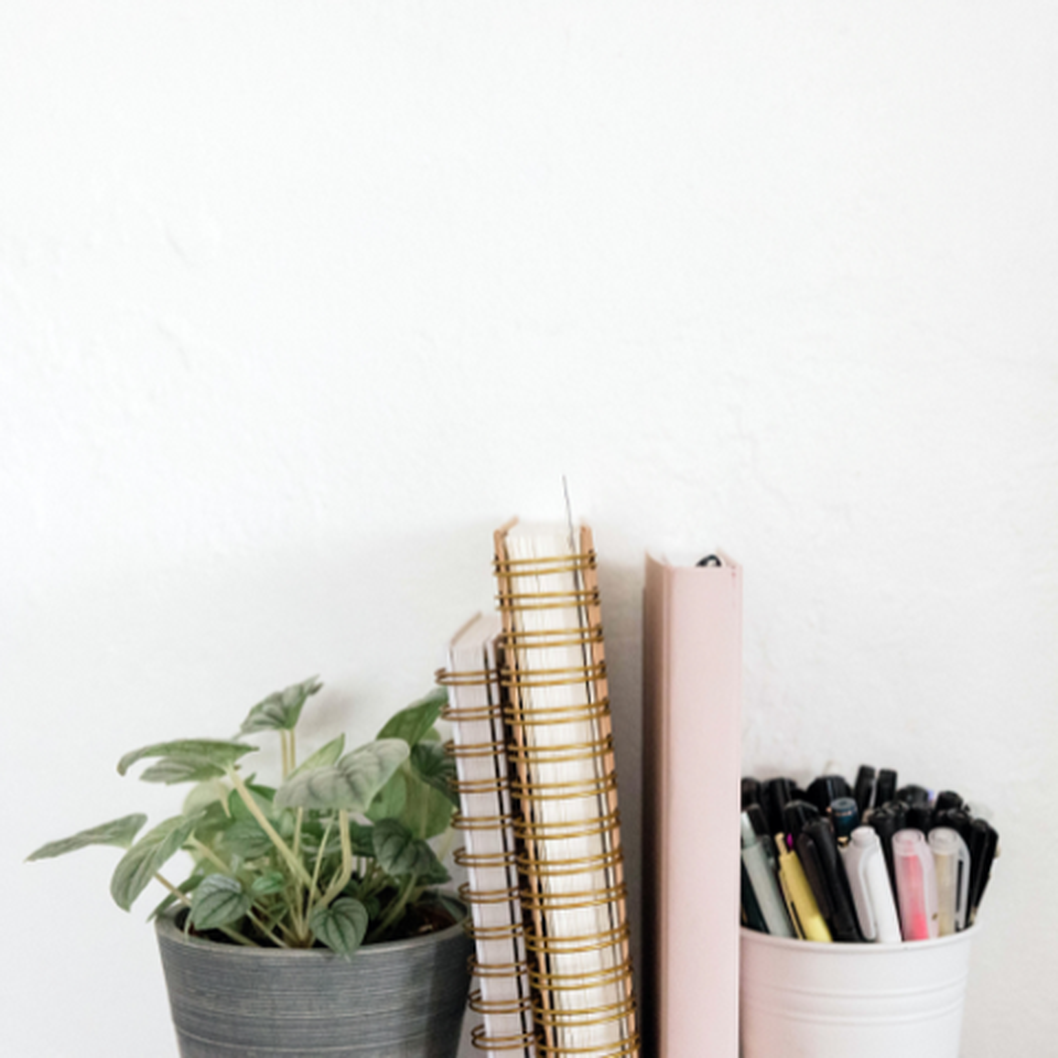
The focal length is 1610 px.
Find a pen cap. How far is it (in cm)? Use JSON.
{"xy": [915, 887], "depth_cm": 60.8}
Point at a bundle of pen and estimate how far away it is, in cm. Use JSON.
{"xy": [860, 860], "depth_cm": 60.3}
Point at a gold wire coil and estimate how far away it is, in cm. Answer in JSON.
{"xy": [569, 865], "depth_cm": 59.7}
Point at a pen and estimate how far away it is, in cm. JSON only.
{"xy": [829, 880], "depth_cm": 60.5}
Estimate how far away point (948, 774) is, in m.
0.713
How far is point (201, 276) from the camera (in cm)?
73.1
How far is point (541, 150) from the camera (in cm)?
72.4
